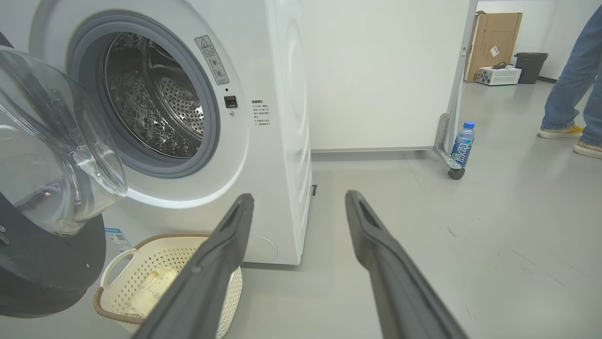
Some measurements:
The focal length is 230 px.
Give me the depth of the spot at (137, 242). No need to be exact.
65 centimetres
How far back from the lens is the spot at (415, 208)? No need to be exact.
81 centimetres
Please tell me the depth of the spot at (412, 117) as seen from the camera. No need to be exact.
102 centimetres
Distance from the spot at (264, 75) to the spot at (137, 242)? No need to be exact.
61 centimetres
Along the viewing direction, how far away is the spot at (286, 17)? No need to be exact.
44 centimetres
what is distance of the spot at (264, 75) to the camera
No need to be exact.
38 centimetres
